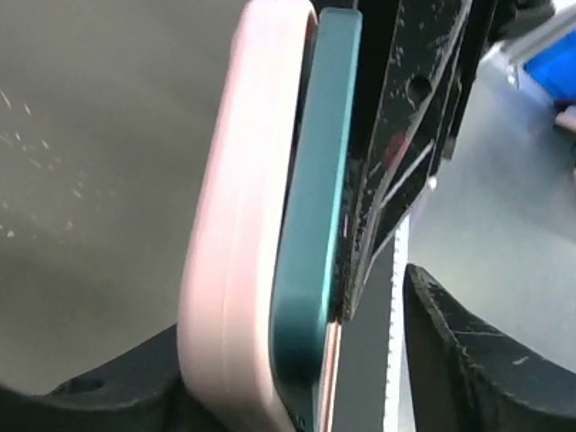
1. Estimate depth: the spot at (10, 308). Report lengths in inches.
10.7 in
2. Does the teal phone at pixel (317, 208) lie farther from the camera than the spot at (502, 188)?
no
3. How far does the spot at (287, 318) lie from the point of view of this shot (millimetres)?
73 mm
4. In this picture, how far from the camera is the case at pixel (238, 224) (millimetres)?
75 mm
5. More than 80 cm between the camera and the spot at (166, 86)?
no
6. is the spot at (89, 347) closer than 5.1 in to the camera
no
